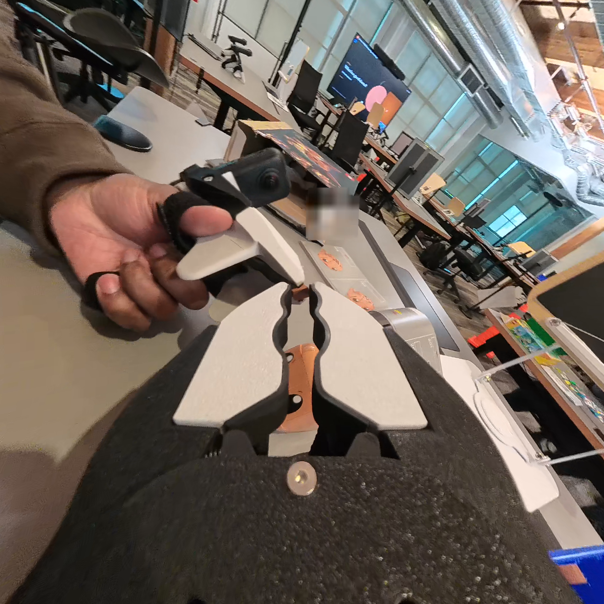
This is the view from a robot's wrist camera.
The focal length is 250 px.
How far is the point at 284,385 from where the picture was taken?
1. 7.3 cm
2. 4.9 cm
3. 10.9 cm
1
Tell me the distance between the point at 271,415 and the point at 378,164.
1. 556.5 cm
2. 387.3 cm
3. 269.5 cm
2
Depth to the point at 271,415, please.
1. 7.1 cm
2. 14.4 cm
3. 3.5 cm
1
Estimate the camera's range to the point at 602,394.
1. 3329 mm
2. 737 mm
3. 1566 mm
3
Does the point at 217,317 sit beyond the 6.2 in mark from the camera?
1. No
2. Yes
2
